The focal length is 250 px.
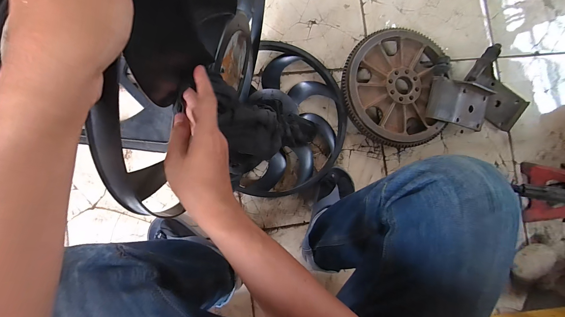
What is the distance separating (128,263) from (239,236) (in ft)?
0.389

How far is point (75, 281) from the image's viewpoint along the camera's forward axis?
0.680 ft

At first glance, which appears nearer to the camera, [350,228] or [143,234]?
[350,228]

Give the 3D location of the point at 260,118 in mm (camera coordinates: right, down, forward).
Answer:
(-39, -69, 441)

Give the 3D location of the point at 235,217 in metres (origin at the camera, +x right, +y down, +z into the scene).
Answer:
(-0.048, 0.060, 0.259)

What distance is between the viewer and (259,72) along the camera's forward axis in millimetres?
676

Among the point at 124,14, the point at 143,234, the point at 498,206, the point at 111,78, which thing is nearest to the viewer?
the point at 124,14

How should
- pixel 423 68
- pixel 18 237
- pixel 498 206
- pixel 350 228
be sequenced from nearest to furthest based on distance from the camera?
1. pixel 18 237
2. pixel 498 206
3. pixel 350 228
4. pixel 423 68

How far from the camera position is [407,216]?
277 millimetres

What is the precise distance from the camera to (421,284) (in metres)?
0.270

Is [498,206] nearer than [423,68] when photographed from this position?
Yes

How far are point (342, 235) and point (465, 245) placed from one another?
217 millimetres

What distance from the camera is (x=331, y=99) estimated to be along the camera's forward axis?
2.264ft

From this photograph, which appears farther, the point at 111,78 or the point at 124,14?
the point at 111,78

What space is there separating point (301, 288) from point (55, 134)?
9.42 inches

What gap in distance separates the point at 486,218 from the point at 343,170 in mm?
445

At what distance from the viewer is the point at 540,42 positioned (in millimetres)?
762

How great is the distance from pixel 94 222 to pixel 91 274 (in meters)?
0.475

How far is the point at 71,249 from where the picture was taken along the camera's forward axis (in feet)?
0.803

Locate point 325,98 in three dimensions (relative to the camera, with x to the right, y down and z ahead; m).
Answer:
(0.116, -0.162, 0.689)

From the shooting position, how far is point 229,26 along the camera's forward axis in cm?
33.3

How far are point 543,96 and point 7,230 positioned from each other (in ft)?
3.672

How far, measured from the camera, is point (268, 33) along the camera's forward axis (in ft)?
2.256
